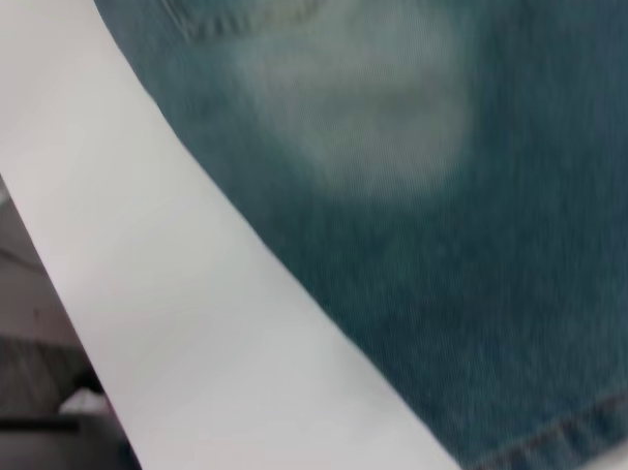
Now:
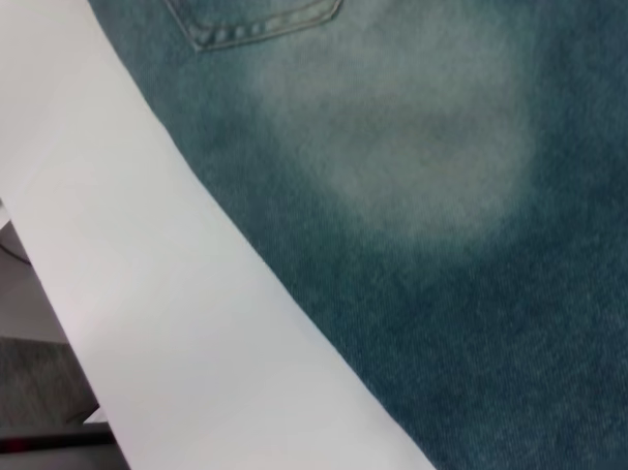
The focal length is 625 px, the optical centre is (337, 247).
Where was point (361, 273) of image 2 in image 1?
[324, 222]
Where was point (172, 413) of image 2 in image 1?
[147, 347]
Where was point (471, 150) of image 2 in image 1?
[421, 121]
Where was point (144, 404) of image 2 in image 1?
[121, 340]
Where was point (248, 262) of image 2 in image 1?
[225, 215]
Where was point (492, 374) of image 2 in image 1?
[433, 300]
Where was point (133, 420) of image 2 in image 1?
[110, 355]
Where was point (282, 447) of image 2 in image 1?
[248, 371]
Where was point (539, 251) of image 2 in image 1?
[474, 201]
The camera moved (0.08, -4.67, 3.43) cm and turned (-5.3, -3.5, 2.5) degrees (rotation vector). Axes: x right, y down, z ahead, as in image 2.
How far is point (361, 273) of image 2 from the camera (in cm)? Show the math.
Same point in image 1: (324, 222)
Lens distortion: small
With the camera's turn undone = (324, 222) rotated by (5.3, 3.5, -2.5) degrees = (360, 163)
Disparity in y = 163 − 273 = -110 px
Pixels from centre = 163 − 247 = -84 px
Depth = (focal length × move down − pixels from centre × move ahead) ÷ disparity = (625 × (-4.67) − (-84) × 3.43) ÷ (-110) = (-2918.75 − (-288.12)) ÷ (-110) = -2630.63 ÷ (-110) = 23.9 cm
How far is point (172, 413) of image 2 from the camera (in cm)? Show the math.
Same point in image 1: (147, 347)
Lens distortion: small
With the camera's turn undone = (147, 347) rotated by (5.3, 3.5, -2.5) degrees = (193, 294)
Disparity in y = 294 − 413 = -119 px
Pixels from centre = 294 − 247 = 47 px
Depth = (focal length × move down − pixels from centre × move ahead) ÷ disparity = (625 × (-4.67) − 47 × 3.43) ÷ (-119) = (-2918.75 − 161.21) ÷ (-119) = -3079.96 ÷ (-119) = 25.9 cm
